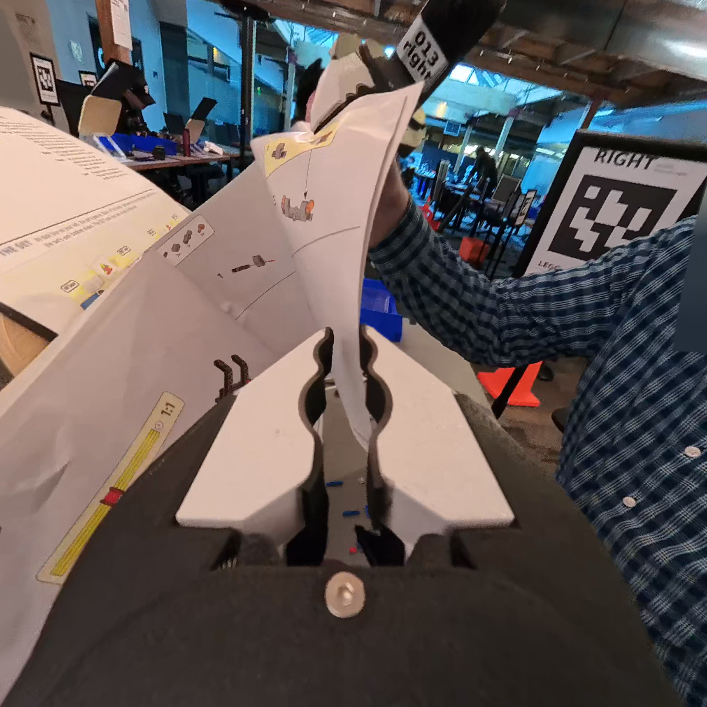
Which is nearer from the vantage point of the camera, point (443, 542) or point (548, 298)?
point (443, 542)

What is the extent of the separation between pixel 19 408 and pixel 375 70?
0.309 m

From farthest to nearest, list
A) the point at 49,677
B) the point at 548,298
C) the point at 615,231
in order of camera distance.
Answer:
the point at 615,231, the point at 548,298, the point at 49,677

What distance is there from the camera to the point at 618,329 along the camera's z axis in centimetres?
41.1

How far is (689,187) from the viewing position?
0.593 metres

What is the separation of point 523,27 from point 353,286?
4.987m

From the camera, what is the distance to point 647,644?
0.154 feet

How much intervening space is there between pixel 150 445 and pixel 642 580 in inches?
17.91

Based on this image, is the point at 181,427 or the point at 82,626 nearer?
the point at 82,626

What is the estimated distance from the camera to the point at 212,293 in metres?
0.272

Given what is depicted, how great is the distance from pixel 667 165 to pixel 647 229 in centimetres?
10.4

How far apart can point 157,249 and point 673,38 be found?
18.053 feet

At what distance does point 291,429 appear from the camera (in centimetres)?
8.2

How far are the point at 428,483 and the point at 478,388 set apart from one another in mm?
766

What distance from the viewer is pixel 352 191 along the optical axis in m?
0.140

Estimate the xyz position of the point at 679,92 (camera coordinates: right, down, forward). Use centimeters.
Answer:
(470.9, -376.1, 502.4)

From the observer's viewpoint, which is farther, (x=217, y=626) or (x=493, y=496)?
(x=493, y=496)

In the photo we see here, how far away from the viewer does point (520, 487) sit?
0.069 metres

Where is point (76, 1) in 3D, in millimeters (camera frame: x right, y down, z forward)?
(-4046, -5136, 4939)

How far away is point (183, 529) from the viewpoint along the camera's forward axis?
60 millimetres

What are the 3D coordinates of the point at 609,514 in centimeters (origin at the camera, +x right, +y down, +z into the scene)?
(28.4, 17.9, 36.8)

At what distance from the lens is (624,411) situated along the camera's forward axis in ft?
1.247

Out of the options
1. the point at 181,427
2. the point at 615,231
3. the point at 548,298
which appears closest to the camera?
the point at 181,427
